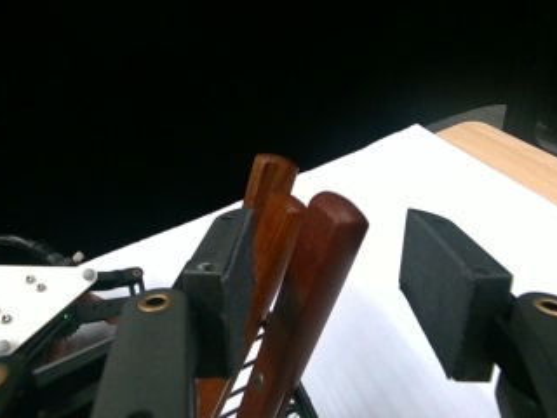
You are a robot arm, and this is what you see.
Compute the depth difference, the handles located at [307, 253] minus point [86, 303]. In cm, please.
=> -17.2 centimetres.
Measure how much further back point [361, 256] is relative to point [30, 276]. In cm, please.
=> 12.8 centimetres.
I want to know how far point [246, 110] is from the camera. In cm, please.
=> 99.8 centimetres.
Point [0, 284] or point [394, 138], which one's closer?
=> Point [0, 284].
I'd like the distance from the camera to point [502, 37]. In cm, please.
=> 118.0 centimetres.
